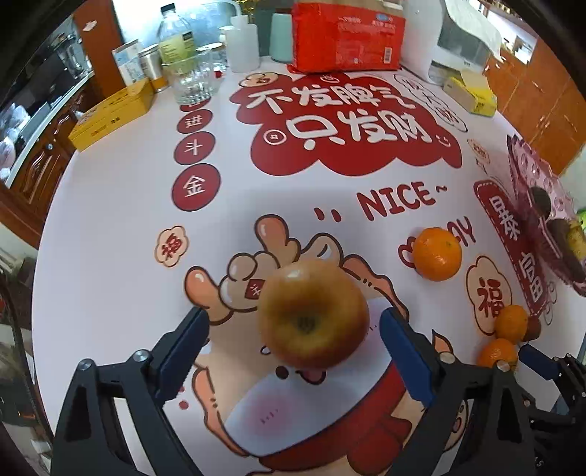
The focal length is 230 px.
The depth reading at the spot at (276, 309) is 11.0cm.
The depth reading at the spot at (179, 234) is 18.6cm.
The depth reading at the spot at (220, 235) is 18.5cm.
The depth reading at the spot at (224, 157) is 22.5cm.
